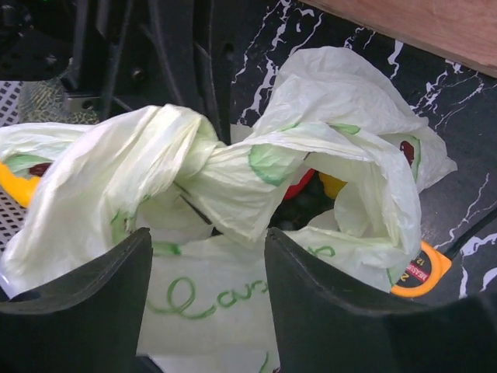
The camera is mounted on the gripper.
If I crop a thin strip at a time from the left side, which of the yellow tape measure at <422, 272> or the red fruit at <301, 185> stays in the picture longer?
the yellow tape measure
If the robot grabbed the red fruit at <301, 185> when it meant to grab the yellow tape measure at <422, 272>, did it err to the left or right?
left
